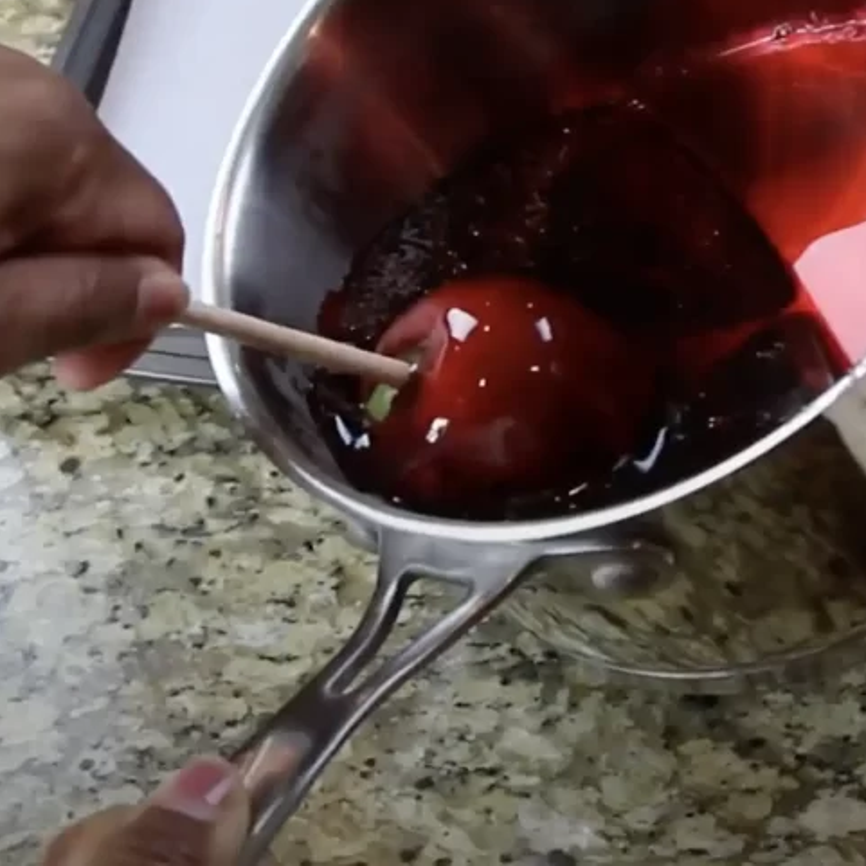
Distance of the red coated apple at pixel 505,395 relative to the saucepan handle at pixel 364,676? Tell me briefly.
Just about 3.1 inches.
Quick one: point 60,604 or the red coated apple at pixel 505,395, which is farther out from the camera? Tell me briefly.
Point 60,604 is more distant.
i need the depth for point 553,364
Tell me briefly.
About 25.4 inches.
